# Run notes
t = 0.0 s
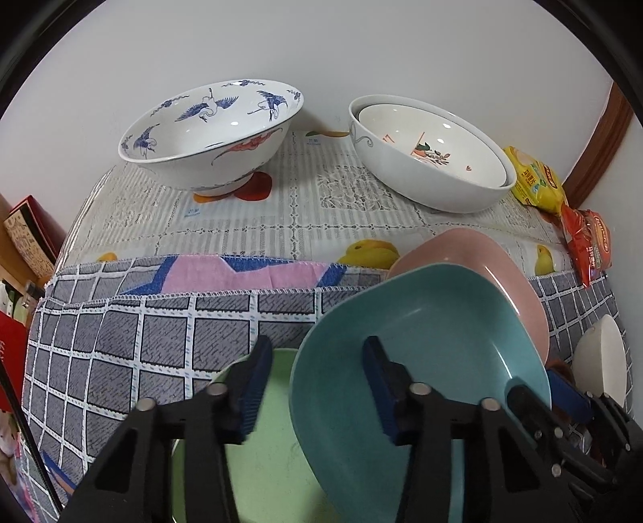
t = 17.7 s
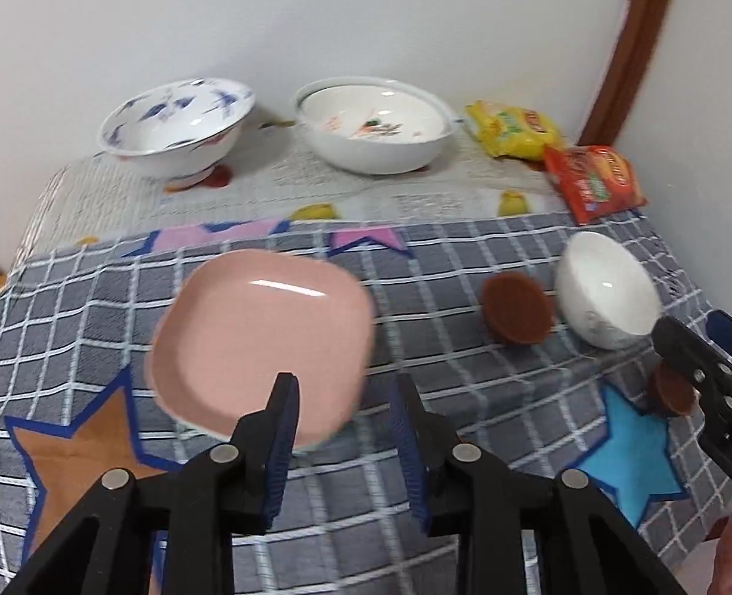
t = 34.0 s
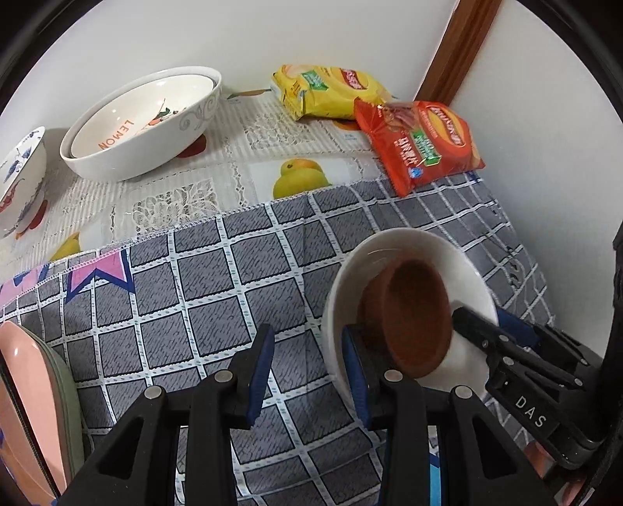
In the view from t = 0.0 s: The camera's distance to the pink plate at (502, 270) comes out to 172 millimeters.
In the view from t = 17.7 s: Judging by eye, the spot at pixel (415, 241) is 353 millimeters from the camera.
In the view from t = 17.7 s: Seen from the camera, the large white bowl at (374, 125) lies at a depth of 467 millimeters.
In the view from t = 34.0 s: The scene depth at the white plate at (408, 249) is 142 millimeters.
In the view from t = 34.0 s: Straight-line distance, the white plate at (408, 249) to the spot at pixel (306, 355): 96 millimeters.
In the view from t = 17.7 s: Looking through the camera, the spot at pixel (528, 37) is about 452 millimeters away.
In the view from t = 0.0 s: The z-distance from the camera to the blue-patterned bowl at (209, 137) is 240 millimeters.
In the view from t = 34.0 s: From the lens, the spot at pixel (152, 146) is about 149 millimeters away.
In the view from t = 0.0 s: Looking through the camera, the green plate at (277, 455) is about 116 millimeters away.
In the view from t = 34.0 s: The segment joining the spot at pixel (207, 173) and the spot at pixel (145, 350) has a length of 160 millimeters.
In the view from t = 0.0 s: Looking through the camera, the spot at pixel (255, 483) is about 105 millimeters away.
